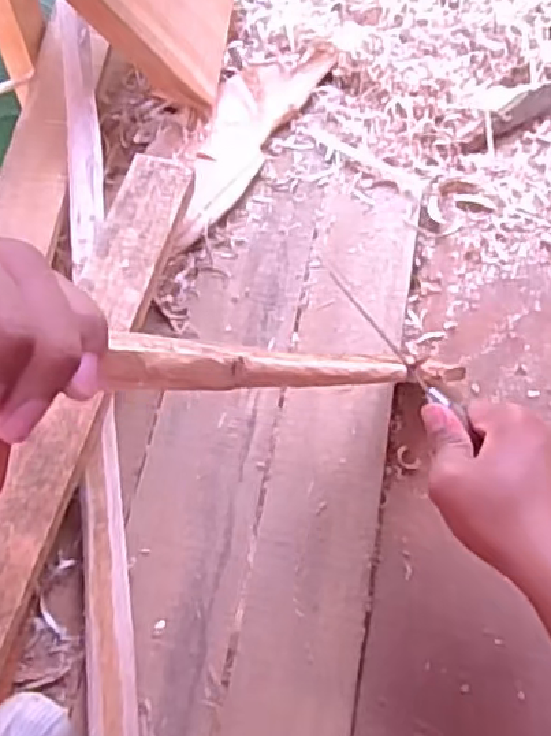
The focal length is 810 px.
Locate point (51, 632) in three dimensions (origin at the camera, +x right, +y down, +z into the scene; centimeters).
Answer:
(-15.3, 17.8, 56.8)

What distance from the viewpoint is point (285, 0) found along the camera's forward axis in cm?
77.2

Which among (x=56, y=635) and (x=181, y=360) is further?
(x=56, y=635)

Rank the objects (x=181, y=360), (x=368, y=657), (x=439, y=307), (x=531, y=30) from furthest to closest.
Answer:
1. (x=531, y=30)
2. (x=439, y=307)
3. (x=368, y=657)
4. (x=181, y=360)

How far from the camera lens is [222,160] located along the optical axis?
2.335ft

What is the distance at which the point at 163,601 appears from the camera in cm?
57.6

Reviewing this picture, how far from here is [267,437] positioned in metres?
0.626

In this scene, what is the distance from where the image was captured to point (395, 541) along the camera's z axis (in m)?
0.592

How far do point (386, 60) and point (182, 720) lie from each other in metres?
0.570

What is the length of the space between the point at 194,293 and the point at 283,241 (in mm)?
92

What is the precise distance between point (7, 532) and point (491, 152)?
51.5 centimetres

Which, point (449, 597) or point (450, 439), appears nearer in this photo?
point (450, 439)

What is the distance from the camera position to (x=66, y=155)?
2.128 feet

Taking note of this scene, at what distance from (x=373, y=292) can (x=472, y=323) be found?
82 millimetres

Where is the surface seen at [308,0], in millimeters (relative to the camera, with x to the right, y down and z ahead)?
(34, -368, 775)

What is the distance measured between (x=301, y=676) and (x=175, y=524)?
5.18 inches

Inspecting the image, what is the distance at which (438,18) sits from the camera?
0.754m

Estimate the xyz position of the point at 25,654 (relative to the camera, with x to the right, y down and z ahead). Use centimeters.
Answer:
(-16.8, 19.0, 56.1)

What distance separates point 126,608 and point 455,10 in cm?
60.9

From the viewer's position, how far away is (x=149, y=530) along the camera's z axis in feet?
1.952

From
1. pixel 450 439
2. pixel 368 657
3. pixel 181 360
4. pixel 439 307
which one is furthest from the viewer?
pixel 439 307

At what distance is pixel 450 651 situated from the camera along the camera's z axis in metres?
0.564
